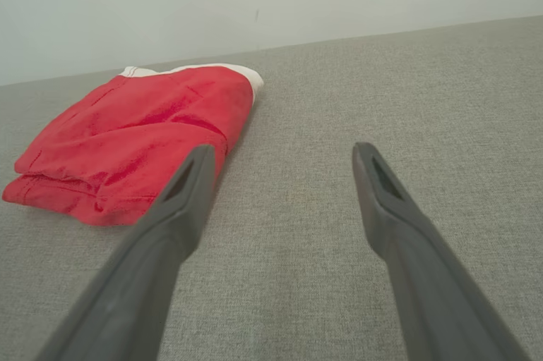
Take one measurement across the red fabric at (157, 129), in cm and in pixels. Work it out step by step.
Real span ~ 18.7 cm
Edge pixels: (28, 204), (247, 79)
Span in pixels = sqrt((247 - 28)**2 + (204 - 79)**2) = 252 px
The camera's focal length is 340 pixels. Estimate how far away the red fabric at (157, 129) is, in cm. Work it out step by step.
Depth = focal length * real span / span in pixels = 340 * 18.7 / 252 = 25.2 cm
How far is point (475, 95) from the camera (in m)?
0.290
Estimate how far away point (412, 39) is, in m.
0.403
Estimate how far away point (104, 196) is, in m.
0.215
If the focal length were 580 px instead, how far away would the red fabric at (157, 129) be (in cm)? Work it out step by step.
Depth = focal length * real span / span in pixels = 580 * 18.7 / 252 = 43.0 cm
